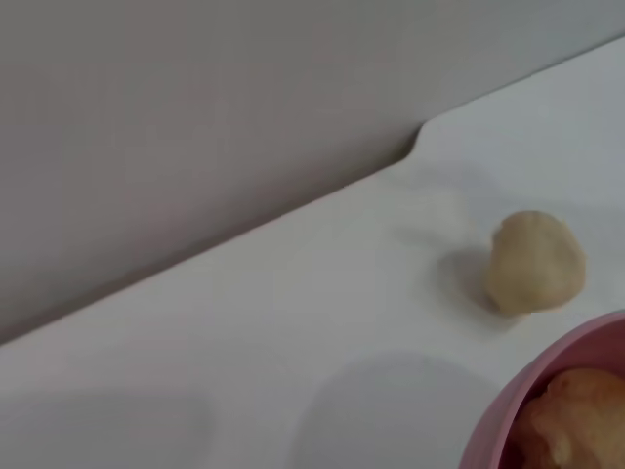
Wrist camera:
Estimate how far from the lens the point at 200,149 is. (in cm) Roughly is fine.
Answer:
around 33 centimetres
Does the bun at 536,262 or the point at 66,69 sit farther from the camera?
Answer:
the bun at 536,262
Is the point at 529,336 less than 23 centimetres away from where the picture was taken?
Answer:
nope
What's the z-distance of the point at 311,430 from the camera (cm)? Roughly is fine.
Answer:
around 30 centimetres
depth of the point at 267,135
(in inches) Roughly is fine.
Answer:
around 14 inches
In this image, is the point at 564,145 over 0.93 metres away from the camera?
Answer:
nope
